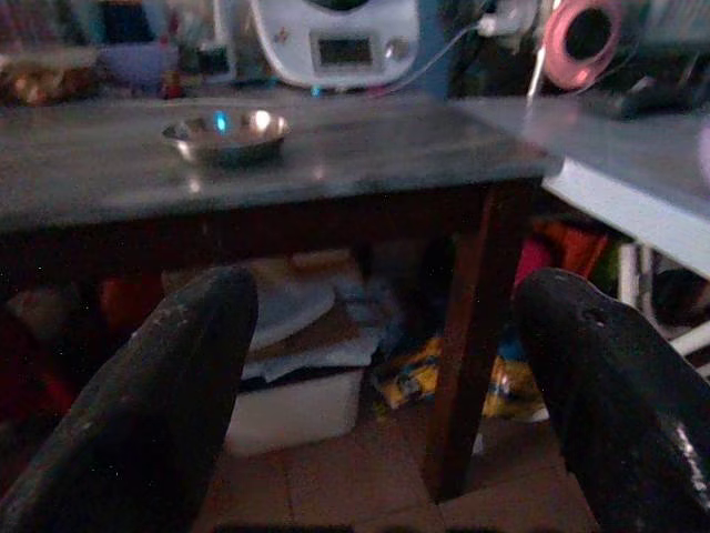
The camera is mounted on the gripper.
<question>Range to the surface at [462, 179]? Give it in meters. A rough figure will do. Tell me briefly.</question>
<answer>From where the picture was taken, the surface at [462, 179] is about 0.46 meters away.</answer>
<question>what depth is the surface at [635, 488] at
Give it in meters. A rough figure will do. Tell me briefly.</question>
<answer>From the viewpoint of this photo, the surface at [635, 488] is 0.06 meters away.</answer>
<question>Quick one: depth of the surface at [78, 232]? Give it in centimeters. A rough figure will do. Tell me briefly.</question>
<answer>The surface at [78, 232] sits 38 centimeters from the camera.</answer>
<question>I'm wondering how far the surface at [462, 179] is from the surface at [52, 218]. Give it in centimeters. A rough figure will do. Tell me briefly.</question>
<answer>The straight-line distance between the surface at [52, 218] and the surface at [462, 179] is 37 centimeters.</answer>
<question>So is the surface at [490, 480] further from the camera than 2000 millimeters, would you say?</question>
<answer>no</answer>
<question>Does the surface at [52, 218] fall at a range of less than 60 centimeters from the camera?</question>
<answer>yes</answer>
